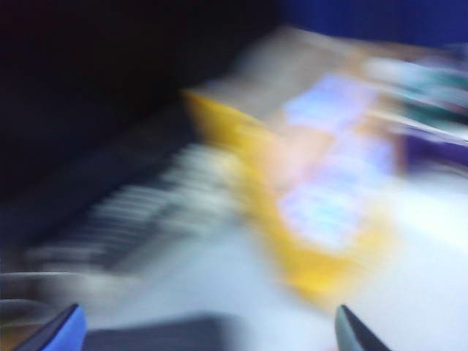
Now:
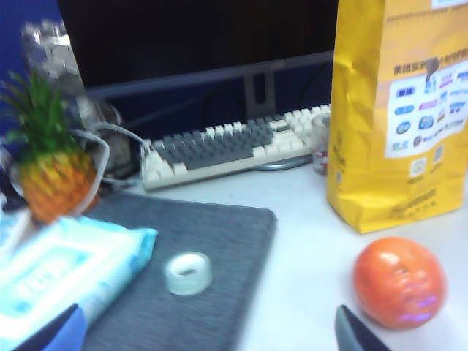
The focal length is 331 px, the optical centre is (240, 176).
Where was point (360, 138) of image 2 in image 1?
[285, 250]
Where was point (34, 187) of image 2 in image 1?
out of view
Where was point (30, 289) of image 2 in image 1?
out of view
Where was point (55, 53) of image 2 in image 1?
out of view
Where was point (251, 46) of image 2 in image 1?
[139, 132]
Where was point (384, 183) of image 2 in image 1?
[320, 272]
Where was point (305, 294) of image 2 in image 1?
out of view
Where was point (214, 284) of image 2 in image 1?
out of view
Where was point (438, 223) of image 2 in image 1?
[376, 272]
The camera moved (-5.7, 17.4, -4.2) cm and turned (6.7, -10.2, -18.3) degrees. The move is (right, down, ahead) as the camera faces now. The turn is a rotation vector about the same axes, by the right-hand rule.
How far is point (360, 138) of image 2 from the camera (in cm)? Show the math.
Same point in image 1: (285, 250)
Lens distortion: small
Corrected for the turn = (285, 250) rotated by (-6.7, 10.2, 18.3) degrees = (315, 316)
Parallax in y = 316 - 138 = 178 px
Pixels from centre = 316 - 176 = 140 px
Depth = (focal length * move down - pixels from centre * move ahead) / parallax = (331 * 17.4 - 140 * (-4.2)) / 178 = (5759.4 - (-588)) / 178 = 6347.4 / 178 = 35.7 cm
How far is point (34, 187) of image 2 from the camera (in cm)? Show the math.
Same point in image 1: out of view, so can't triangulate
Depth by eye ~ 45.1 cm
